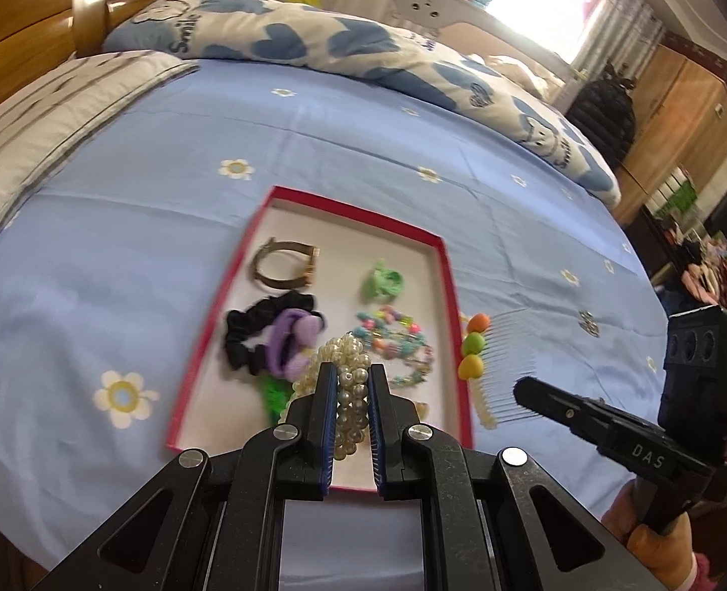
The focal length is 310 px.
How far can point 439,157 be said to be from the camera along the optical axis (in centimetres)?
57.3

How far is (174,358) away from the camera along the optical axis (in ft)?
0.658

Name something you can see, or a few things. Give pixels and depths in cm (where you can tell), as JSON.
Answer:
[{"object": "bead bracelet", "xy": [398, 343]}, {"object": "black scrunchie", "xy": [249, 333], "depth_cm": 22.8}, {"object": "small silver chain", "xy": [589, 323]}, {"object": "pearl bracelet", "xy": [347, 391]}, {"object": "watch", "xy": [285, 268], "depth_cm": 29.4}, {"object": "red-rimmed tray", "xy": [448, 285], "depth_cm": 33.0}]

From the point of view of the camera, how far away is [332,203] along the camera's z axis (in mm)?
346

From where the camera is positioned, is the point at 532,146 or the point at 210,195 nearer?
the point at 210,195

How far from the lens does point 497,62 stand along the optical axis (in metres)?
1.285

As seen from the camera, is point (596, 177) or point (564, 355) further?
point (596, 177)

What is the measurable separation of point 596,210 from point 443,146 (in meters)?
0.749

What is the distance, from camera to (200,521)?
0.164 feet

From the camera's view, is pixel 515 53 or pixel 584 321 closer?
pixel 584 321

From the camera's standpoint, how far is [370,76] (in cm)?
71.1

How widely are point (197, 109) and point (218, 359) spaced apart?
459 millimetres

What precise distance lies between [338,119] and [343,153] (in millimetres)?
133

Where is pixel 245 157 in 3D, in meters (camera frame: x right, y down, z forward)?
(-0.161, -0.190, 0.375)

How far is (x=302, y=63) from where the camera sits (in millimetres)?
653

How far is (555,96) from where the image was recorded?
4.092ft

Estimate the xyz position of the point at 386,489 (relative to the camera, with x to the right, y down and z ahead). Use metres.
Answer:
(0.006, 0.047, 0.065)

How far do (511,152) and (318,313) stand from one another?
856mm
